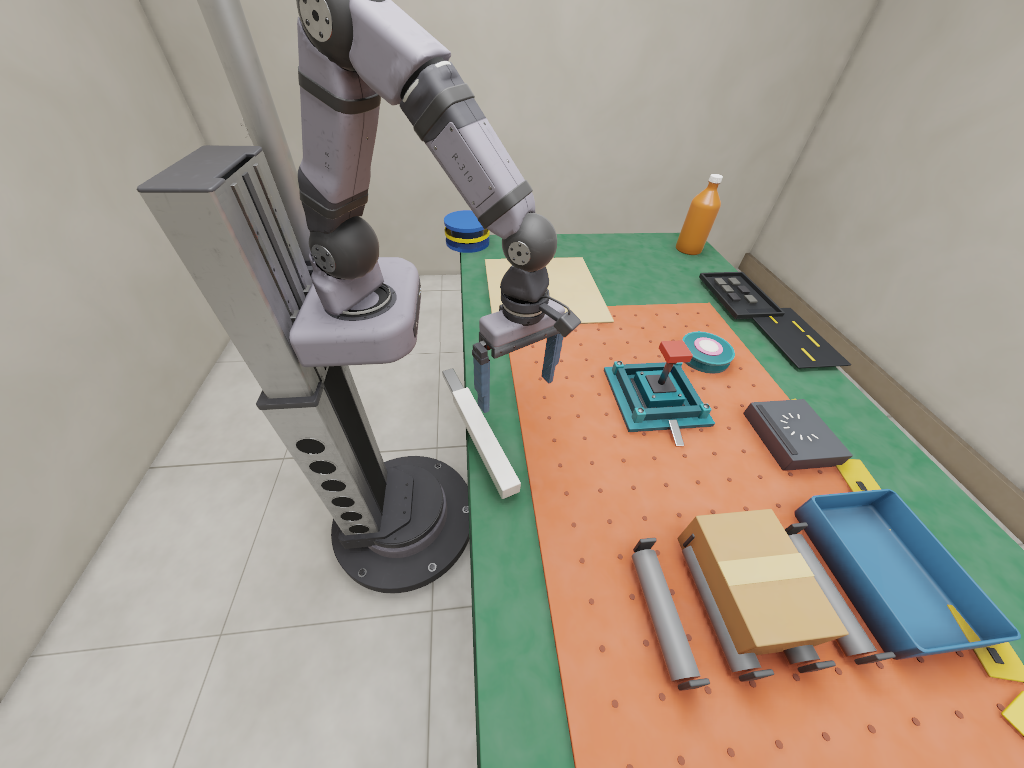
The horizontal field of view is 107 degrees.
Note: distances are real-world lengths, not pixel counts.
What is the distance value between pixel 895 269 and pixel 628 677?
2.28 m

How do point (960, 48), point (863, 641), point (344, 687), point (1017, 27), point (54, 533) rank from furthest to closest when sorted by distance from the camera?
point (960, 48) > point (1017, 27) > point (54, 533) > point (344, 687) > point (863, 641)

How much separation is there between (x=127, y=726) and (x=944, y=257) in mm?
3171

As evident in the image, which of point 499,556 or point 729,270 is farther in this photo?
point 729,270

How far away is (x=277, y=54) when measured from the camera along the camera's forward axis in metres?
1.69

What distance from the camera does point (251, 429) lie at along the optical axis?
160.7 centimetres

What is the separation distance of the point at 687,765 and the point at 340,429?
2.649ft

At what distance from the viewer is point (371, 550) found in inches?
48.66

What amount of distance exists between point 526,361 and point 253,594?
1.13 meters

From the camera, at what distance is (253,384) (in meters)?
1.79

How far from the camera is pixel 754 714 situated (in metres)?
0.46

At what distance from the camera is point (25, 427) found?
41.96 inches

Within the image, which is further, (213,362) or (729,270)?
(213,362)

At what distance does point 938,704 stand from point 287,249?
1137 mm

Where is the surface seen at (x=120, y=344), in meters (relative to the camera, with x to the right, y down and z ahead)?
(-1.409, -0.142, 1.369)

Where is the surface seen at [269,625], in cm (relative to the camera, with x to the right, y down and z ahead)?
(-71.4, 71.1, 112.0)

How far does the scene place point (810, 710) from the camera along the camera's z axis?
46.5 centimetres

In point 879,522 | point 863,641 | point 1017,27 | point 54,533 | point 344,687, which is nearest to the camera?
point 863,641

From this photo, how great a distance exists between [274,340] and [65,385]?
1118 mm

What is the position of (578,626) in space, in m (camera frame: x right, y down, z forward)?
(0.090, 0.330, 0.517)

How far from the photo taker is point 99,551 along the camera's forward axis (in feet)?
4.08

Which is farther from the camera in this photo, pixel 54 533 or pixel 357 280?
pixel 54 533

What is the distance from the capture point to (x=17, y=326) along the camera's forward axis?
106.0 centimetres
